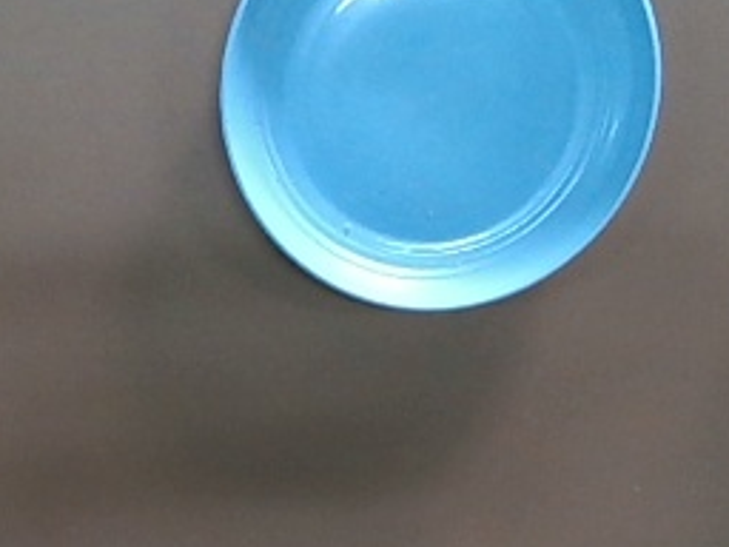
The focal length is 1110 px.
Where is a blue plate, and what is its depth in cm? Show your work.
Pixel: (442, 55)
Edge pixels: (223, 84), (659, 84)
Size in the image = 659 - 223 = 436 px
True size ≈ 19.6 cm
Distance = focal length · true size / size in the image = 1110 · 19.6 / 436 = 49.9 cm
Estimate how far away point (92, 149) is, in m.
0.52
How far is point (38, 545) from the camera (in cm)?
58.8
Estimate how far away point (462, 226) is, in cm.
53.0
